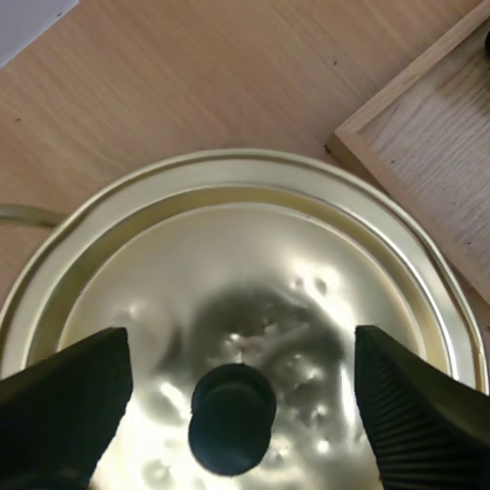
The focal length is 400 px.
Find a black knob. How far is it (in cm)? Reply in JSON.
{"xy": [233, 421], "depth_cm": 10.8}
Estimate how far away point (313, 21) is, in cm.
21.7
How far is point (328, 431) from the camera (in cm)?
13.4
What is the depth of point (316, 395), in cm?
13.4
